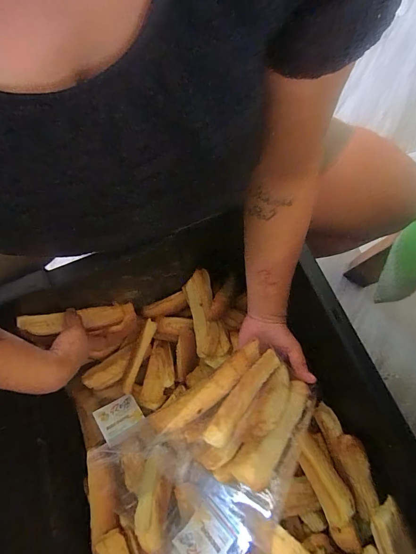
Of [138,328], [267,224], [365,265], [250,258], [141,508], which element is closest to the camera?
[267,224]

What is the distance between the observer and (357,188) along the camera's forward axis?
1.440 feet

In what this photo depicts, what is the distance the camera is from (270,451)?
33.3 centimetres

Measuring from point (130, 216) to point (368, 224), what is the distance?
316 mm

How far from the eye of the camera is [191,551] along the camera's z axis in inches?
16.97

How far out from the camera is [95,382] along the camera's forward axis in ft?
1.959

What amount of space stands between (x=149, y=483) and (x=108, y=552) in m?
0.095

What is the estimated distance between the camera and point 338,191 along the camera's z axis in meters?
0.444

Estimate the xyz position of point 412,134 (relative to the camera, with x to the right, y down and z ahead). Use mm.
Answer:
(581, -406, 953)

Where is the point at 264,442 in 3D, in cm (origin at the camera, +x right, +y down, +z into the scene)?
(5.7, 16.7, 33.7)

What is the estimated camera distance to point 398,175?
1.447ft

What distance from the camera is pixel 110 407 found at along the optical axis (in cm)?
58.0

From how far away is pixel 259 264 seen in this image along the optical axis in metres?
0.403

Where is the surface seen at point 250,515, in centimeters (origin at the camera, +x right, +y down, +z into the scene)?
(5.6, 31.5, 44.3)

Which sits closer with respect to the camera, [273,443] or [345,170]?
[273,443]

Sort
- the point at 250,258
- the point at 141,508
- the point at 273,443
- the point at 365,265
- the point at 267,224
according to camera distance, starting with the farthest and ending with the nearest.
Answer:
the point at 365,265 → the point at 141,508 → the point at 250,258 → the point at 267,224 → the point at 273,443

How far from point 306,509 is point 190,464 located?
0.184 metres

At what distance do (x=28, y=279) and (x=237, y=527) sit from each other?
41.1 cm

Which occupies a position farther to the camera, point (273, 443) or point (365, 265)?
point (365, 265)

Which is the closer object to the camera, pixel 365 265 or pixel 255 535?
pixel 255 535

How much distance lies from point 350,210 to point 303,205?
5.31 inches

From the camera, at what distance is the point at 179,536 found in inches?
17.79

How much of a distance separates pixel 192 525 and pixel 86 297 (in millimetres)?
345
